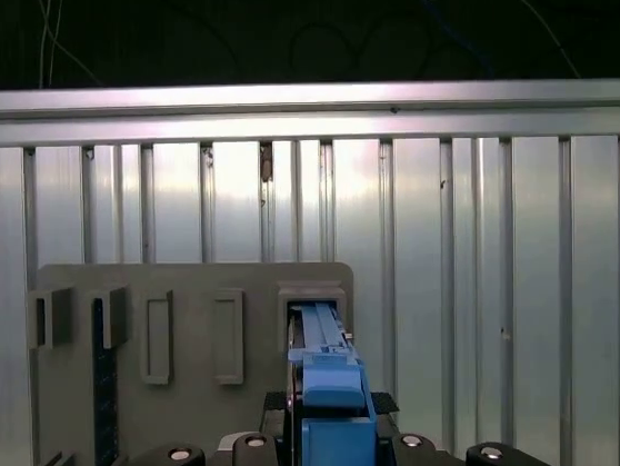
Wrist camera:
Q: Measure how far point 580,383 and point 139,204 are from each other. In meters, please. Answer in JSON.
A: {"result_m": 0.320}
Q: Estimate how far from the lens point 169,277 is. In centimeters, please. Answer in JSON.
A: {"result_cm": 28.1}
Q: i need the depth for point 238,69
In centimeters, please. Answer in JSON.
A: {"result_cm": 112.3}
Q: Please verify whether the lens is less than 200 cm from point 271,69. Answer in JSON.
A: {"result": true}
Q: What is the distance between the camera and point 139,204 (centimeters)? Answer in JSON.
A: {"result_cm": 29.1}
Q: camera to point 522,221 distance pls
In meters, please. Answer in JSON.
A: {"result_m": 0.298}
